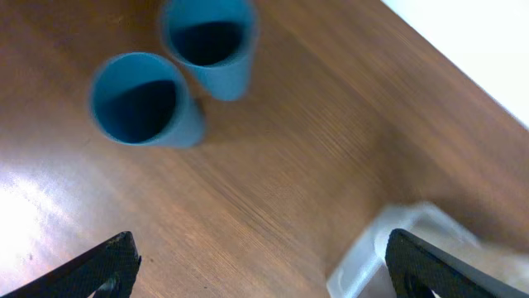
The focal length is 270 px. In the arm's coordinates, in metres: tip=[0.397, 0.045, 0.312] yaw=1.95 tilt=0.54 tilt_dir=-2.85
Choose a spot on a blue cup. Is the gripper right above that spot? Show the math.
Blue cup: at (145, 111)
Going straight down, the gripper lands at: (253, 188)
Offset right in the image ≈ -0.149 m
Offset up in the image ≈ 0.105 m
Image right, in the arm's axes = (cos(yaw), sin(yaw)) = (cos(1.95), sin(1.95)) = (-0.370, 0.929)
Image up, in the arm's axes = (-sin(yaw), cos(yaw)) = (-0.929, -0.370)
Move = offset right × image right + offset up × image up = -0.149 × (-0.370, 0.929) + 0.105 × (-0.929, -0.370) = (-0.042, -0.177) m
Goal = tip + move = (0.397, 0.045) + (-0.042, -0.177) = (0.355, -0.132) m
Distance to move = √((-0.042)² + (-0.177)²) = 0.182 m
Lined up (within 0.02 m)? 0.182 ≥ 0.02, so no
